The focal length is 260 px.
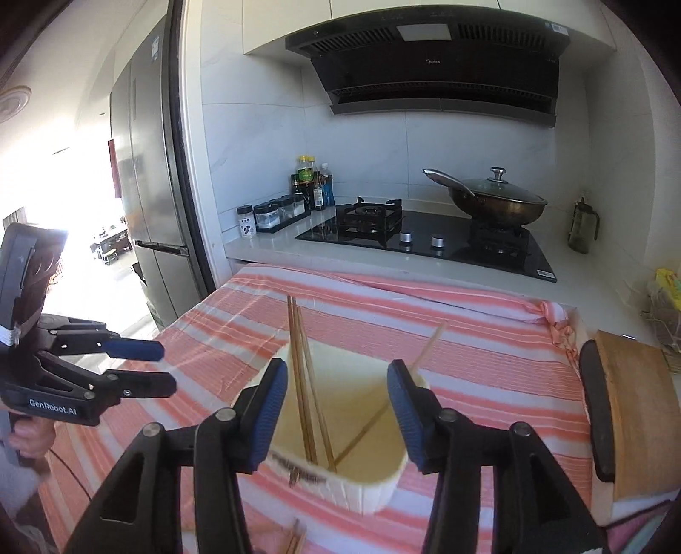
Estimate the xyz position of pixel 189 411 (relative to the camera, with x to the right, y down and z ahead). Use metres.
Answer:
(-0.231, 0.183, 0.336)

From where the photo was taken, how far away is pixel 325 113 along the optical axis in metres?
0.986

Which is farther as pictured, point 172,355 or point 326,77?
point 326,77

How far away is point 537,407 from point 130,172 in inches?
65.52

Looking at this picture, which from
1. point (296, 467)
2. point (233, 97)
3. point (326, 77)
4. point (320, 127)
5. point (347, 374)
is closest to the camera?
point (296, 467)

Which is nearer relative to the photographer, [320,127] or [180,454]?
[180,454]

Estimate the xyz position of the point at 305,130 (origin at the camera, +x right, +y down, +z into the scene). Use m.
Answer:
(-0.145, -0.784, 1.067)

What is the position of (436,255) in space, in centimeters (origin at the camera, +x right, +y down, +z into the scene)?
(25.1, -9.7, 61.4)

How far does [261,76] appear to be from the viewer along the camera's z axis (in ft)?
2.406

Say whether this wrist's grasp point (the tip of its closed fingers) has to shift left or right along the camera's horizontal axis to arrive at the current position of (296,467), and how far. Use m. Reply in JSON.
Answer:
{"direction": "left", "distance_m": 0.033}

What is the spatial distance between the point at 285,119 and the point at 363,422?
114.7 cm

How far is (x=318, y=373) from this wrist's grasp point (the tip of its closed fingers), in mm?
155

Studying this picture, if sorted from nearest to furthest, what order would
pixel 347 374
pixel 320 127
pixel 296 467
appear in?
pixel 296 467, pixel 347 374, pixel 320 127

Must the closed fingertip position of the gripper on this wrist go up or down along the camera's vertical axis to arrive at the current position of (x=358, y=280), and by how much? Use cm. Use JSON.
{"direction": "up", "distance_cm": 6.8}

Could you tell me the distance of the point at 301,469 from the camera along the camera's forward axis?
0.174m

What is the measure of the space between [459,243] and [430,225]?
17.3cm

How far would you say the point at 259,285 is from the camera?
2.189ft

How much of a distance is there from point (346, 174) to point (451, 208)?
487 mm

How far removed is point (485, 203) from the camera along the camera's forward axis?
552 millimetres

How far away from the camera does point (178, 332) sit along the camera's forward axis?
515 mm

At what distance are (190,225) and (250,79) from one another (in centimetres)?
60.9

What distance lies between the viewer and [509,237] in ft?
1.989

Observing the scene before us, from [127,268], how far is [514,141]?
17.409ft

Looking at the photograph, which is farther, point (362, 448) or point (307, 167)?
point (307, 167)

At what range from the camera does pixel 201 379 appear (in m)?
0.392

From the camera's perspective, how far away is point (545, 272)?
1.626 feet

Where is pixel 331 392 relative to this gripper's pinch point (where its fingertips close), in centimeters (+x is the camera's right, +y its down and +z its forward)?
(-0.6, 6.9, 14.0)
